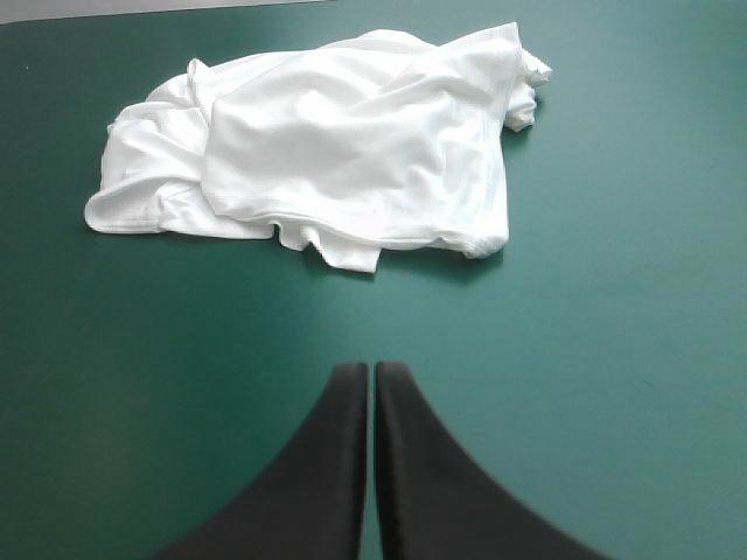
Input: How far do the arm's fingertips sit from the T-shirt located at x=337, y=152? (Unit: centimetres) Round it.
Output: 29
